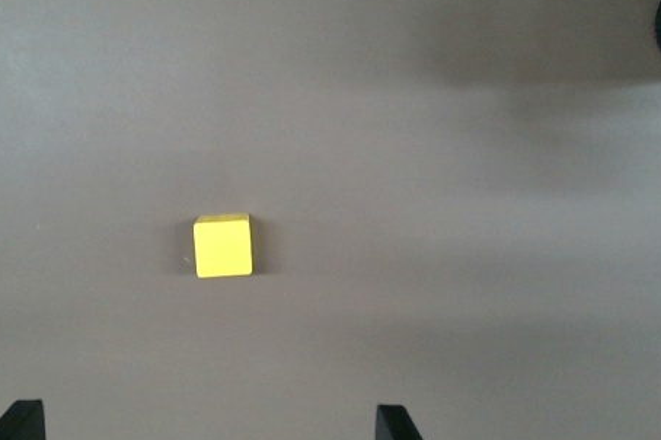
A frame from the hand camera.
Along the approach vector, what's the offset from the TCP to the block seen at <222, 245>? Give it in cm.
33.8
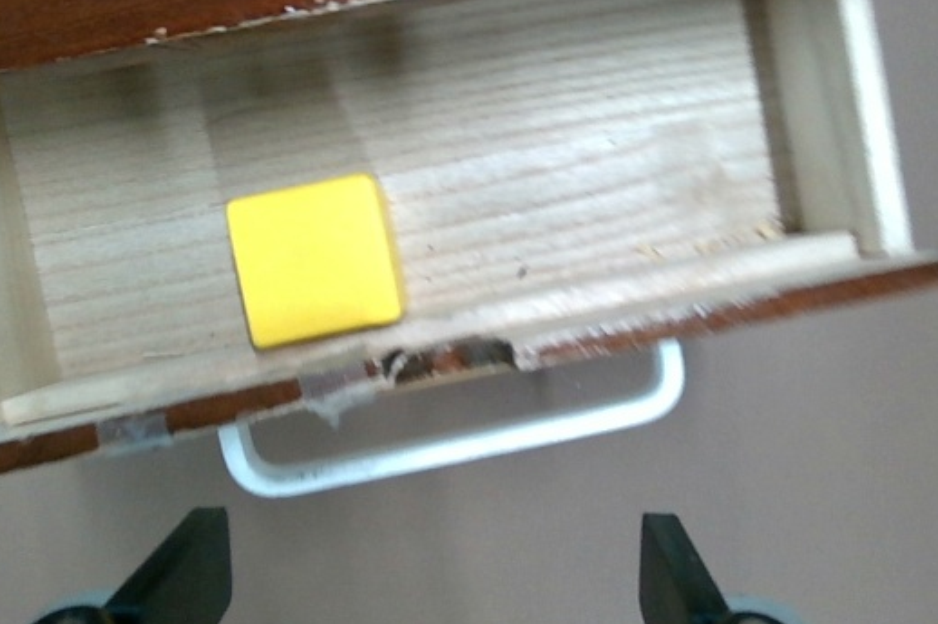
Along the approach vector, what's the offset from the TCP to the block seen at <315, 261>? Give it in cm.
7.1
